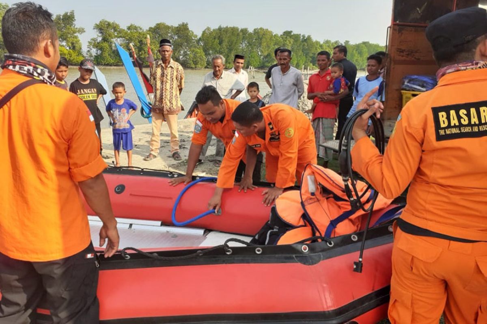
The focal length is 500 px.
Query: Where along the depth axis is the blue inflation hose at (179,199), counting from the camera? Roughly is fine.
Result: 14 feet
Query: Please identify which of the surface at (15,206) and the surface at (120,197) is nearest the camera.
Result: the surface at (15,206)
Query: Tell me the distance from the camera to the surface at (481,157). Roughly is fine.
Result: 8 feet
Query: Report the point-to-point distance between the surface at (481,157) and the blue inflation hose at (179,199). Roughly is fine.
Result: 8 feet
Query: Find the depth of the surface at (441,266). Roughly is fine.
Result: 9 feet
